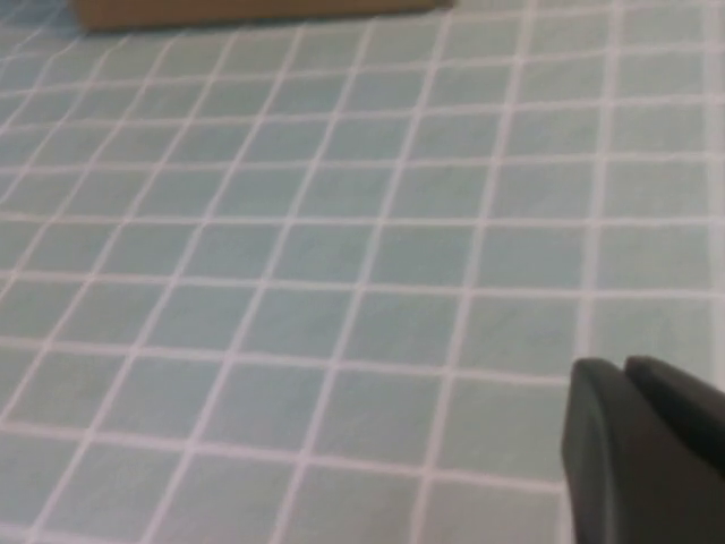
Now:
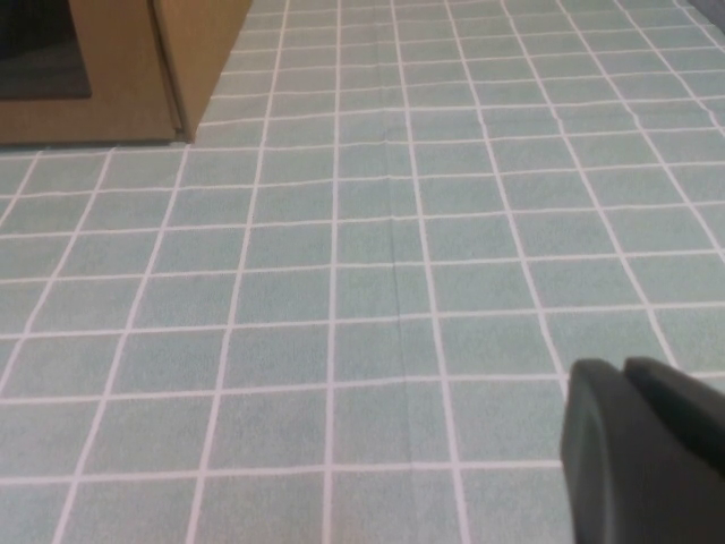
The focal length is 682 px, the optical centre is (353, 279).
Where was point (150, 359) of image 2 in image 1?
[403, 254]
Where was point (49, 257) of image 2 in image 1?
[311, 141]
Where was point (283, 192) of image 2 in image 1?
[552, 68]
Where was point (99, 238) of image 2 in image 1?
[356, 121]
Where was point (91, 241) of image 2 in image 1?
[349, 125]
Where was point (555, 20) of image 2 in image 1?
out of view
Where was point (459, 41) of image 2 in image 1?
out of view
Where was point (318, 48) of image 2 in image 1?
out of view
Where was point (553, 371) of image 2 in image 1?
out of view
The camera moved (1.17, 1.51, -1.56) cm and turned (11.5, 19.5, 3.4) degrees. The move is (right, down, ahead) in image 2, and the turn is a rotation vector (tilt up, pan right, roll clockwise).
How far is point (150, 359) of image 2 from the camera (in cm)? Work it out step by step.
Match in image 1: (403, 254)
Lens distortion: small
Corrected for the turn = (403, 254) rotated by (-11.5, -19.5, -3.4) degrees = (167, 399)
Shift in y = 399 − 359 = 40 px
Pixels from centre = 399 − 279 = 120 px
Depth = (focal length × move down − pixels from centre × move ahead) ÷ shift = (682 × 1.51 − 120 × (-1.56)) ÷ 40 = (1029.82 − (-187.2)) ÷ 40 = 1217.02 ÷ 40 = 30.4 cm
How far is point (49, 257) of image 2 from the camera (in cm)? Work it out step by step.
Match in image 1: (311, 141)
Lens distortion: small
Corrected for the turn = (311, 141) rotated by (-11.5, -19.5, -3.4) degrees = (61, 285)
Shift in y = 285 − 257 = 28 px
Pixels from centre = 285 − 279 = 6 px
Depth = (focal length × move down − pixels from centre × move ahead) ÷ shift = (682 × 1.51 − 6 × (-1.56)) ÷ 28 = (1029.82 − (-9.36)) ÷ 28 = 1039.18 ÷ 28 = 37.1 cm
